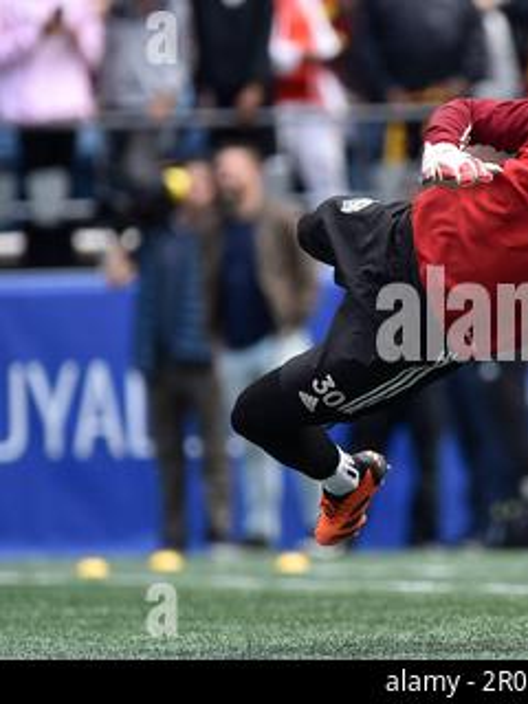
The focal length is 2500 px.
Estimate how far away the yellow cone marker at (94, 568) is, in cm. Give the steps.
Edge pixels: (75, 568), (110, 568)
Physical span across the line of sight ≈ 17.8 cm
Span in the image = 110 - 75 = 35 px
Distance = focal length · physical span / span in the image = 2500 · 17.8 / 35 = 1271.4 cm
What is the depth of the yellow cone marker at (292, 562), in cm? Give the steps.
Edge pixels: (274, 563), (311, 563)
Physical span across the line of sight ≈ 18.9 cm
Span in the image = 311 - 274 = 37 px
Distance = focal length · physical span / span in the image = 2500 · 18.9 / 37 = 1277.0 cm
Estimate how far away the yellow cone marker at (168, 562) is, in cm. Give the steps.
Edge pixels: (148, 562), (185, 561)
Physical span across the line of sight ≈ 19.9 cm
Span in the image = √((185 - 148)² + (562 - 561)²) = 37 px
Distance = focal length · physical span / span in the image = 2500 · 19.9 / 37 = 1344.6 cm
